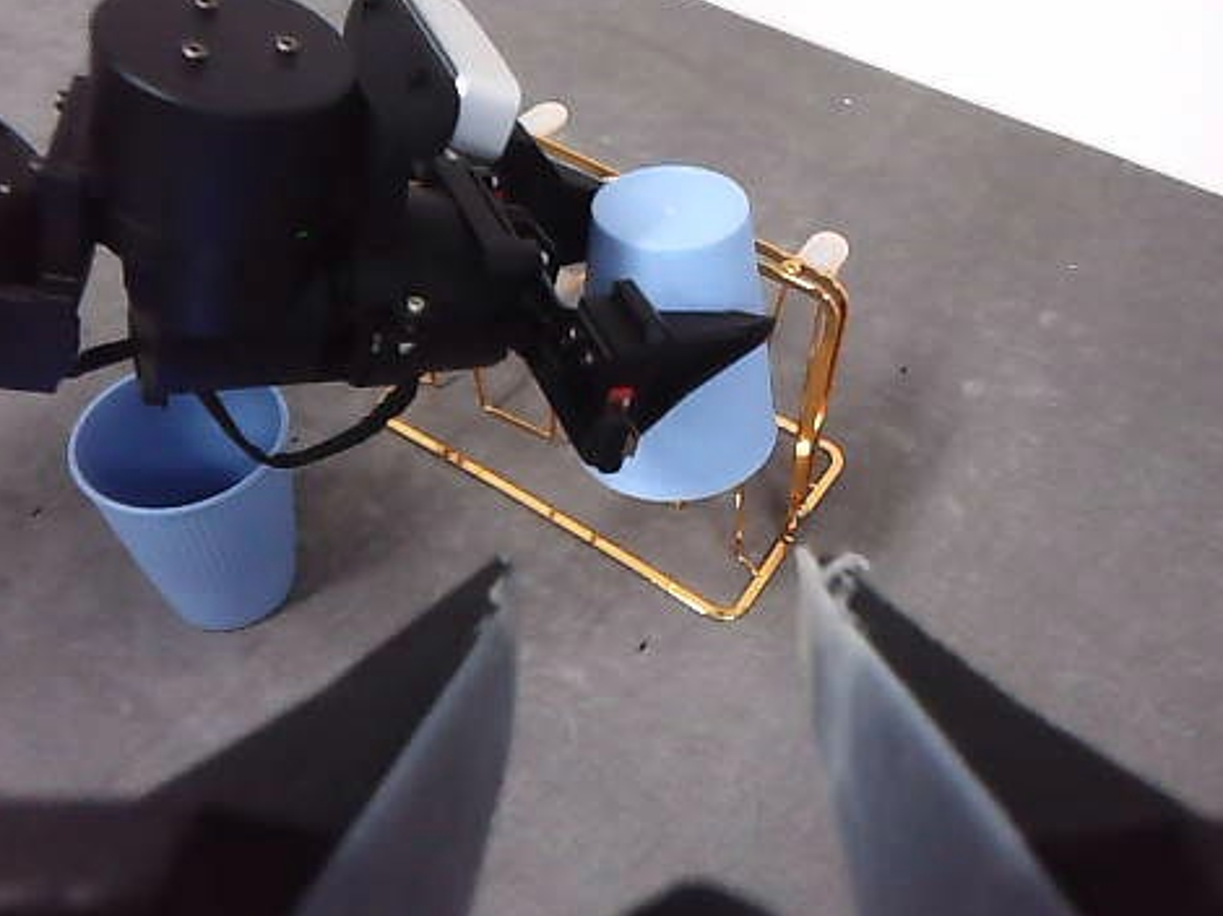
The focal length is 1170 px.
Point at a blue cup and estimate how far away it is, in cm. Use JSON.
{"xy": [201, 513], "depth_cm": 45.4}
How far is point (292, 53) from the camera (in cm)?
29.5
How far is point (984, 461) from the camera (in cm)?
63.5
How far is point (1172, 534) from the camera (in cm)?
61.0
